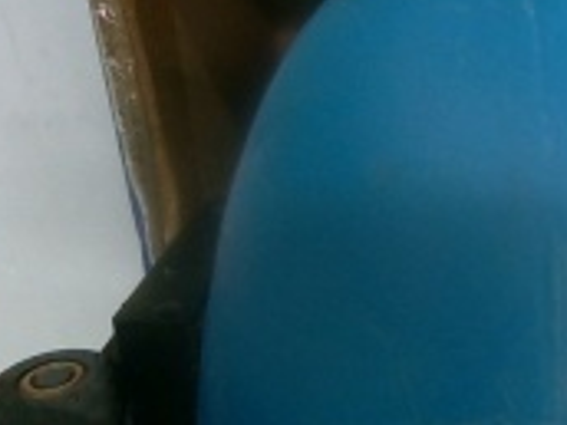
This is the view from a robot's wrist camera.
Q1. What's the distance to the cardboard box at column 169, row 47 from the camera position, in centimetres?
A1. Depth: 14 cm.

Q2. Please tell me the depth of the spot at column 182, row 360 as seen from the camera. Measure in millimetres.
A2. The depth is 80 mm.

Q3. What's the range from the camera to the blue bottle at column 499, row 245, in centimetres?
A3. Its depth is about 6 cm.

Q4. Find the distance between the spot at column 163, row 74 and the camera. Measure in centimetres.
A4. It's 13 cm away.

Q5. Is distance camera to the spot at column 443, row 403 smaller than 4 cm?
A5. No.

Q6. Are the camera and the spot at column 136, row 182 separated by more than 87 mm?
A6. Yes.

